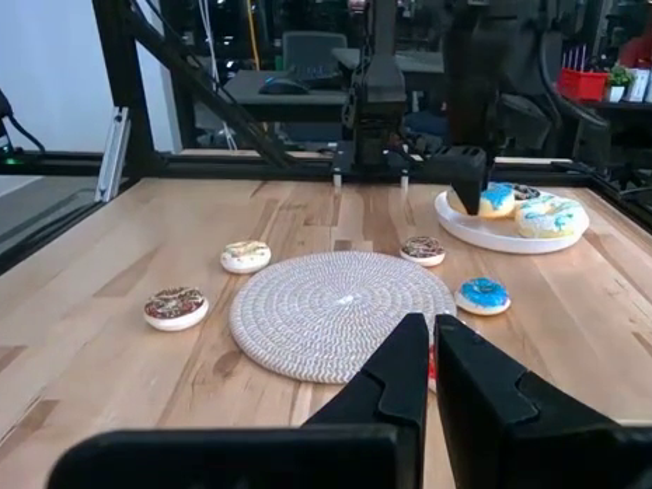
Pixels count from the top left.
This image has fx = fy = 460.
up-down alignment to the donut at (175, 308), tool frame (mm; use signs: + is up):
-118
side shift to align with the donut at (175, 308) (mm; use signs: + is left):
189
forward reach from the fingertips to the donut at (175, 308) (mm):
237
